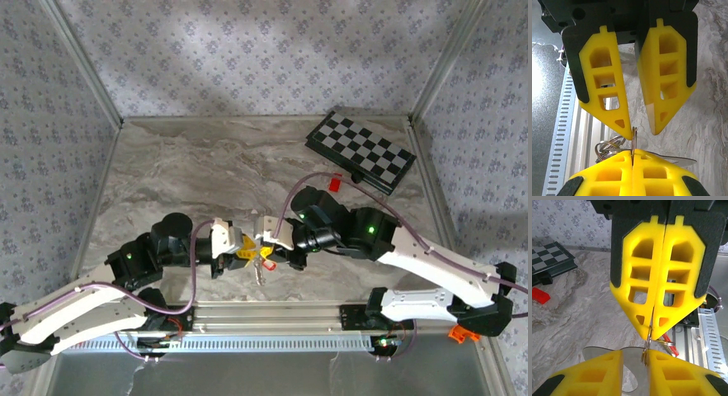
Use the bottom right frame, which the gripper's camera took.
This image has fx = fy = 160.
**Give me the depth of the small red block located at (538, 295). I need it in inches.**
Roughly 19.4 in.

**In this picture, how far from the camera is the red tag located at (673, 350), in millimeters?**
Its depth is about 373 mm.

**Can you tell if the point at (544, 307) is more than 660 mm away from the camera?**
Nope.

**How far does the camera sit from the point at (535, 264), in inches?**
Approximately 22.5 in.

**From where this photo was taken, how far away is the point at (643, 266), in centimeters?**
Its depth is about 8.3 cm.

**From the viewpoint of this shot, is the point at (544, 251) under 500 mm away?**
Nope.

